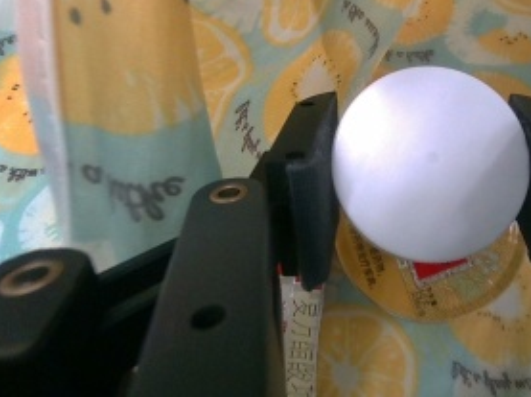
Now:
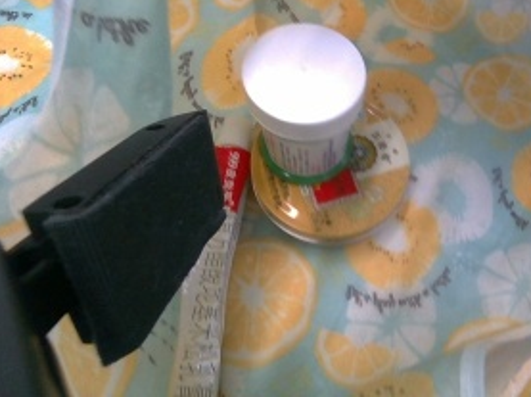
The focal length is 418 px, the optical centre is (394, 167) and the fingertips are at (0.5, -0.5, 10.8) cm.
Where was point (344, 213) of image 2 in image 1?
[452, 290]
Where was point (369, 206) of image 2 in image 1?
[481, 278]
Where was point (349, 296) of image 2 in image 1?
[456, 374]
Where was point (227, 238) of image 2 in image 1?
[313, 324]
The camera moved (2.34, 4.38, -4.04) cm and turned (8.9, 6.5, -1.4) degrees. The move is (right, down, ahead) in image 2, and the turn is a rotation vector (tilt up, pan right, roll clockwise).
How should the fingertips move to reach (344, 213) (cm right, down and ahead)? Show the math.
Match in image 1: (452, 290)
Lens distortion: small
With the camera's turn undone = (452, 290) rotated by (-8.9, -6.5, 1.4) degrees = (402, 364)
Parallax in y = 364 - 213 = 151 px
Pixels from centre = 364 - 167 = 197 px
Depth = (focal length * move down - pixels from centre * move ahead) / parallax = (418 * 4.38 - 197 * (-4.04)) / 151 = (1830.84 - (-795.88)) / 151 = 2626.72 / 151 = 17.4 cm
Right of the camera = (x - centre x) * depth / focal length = (344 - 394) * 17.4 / 418 = -2.1 cm
Down from the camera = (y - centre y) * depth / focal length = (213 - 167) * 17.4 / 418 = 1.9 cm
Offset = (right, down, depth) - fingertips = (-2.1, 1.9, 17.4) - (0.5, -0.5, 10.8) = (-2.6, 2.4, 6.6) cm
Would the fingertips close on that exact spot? no
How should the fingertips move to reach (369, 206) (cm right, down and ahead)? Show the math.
Match in image 1: (481, 278)
Lens distortion: small
With the camera's turn undone = (481, 278) rotated by (-8.9, -6.5, 1.4) degrees = (432, 350)
Parallax in y = 350 - 206 = 144 px
Pixels from centre = 350 - 167 = 183 px
Depth = (focal length * move down - pixels from centre * move ahead) / parallax = (418 * 4.38 - 183 * (-4.04)) / 144 = (1830.84 - (-739.32)) / 144 = 2570.16 / 144 = 17.8 cm
Right of the camera = (x - centre x) * depth / focal length = (369 - 394) * 17.8 / 418 = -1.1 cm
Down from the camera = (y - centre y) * depth / focal length = (206 - 167) * 17.8 / 418 = 1.7 cm
Offset = (right, down, depth) - fingertips = (-1.1, 1.7, 17.8) - (0.5, -0.5, 10.8) = (-1.6, 2.2, 7.0) cm
Would the fingertips close on that exact spot? no
